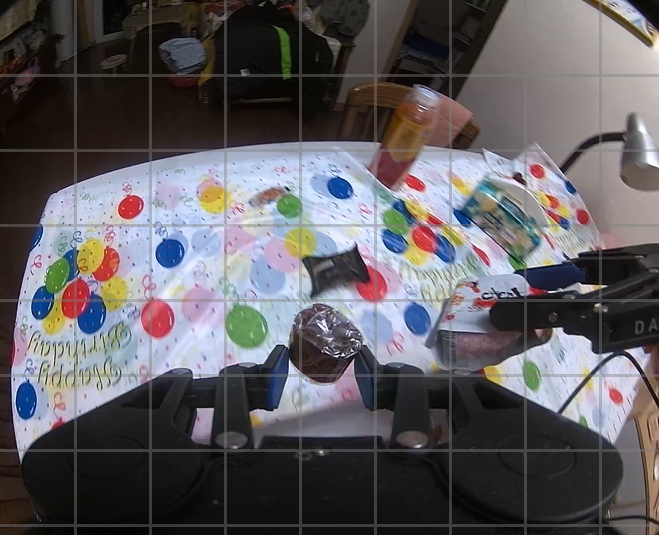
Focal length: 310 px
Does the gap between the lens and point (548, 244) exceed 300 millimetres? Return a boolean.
true
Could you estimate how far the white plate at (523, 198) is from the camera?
approx. 443 millimetres
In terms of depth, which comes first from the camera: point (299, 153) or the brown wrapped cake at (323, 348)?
the brown wrapped cake at (323, 348)
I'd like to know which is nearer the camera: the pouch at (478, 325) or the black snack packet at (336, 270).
the pouch
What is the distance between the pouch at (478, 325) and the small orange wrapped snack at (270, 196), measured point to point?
approx. 338 millimetres
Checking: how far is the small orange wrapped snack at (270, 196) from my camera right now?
approx. 420 millimetres
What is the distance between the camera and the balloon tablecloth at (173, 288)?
approx. 326 millimetres
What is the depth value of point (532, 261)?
approx. 507 millimetres
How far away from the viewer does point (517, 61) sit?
approx. 736 millimetres
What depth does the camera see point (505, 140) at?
approx. 915 millimetres
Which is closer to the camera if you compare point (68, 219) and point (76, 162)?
point (68, 219)
